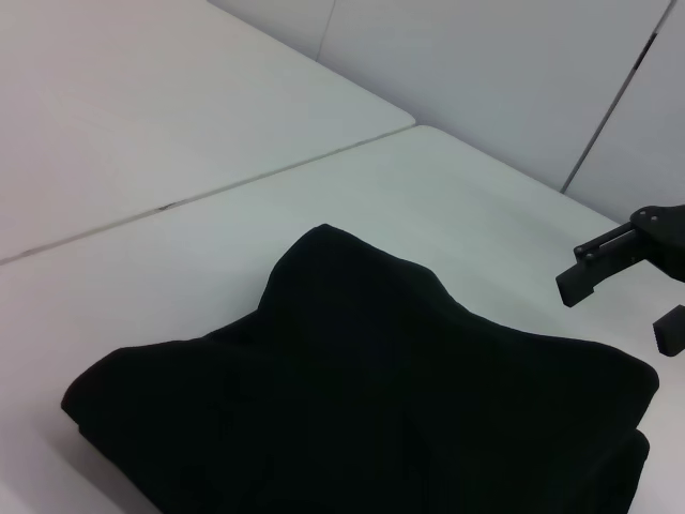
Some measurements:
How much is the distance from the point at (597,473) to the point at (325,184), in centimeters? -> around 34.1 cm
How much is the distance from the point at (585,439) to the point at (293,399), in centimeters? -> around 16.9 cm
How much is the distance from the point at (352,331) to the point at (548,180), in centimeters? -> around 52.2 cm
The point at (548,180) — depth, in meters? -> around 0.825 m
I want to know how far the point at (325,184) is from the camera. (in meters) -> around 0.608 m
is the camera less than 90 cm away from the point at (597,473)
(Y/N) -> Y
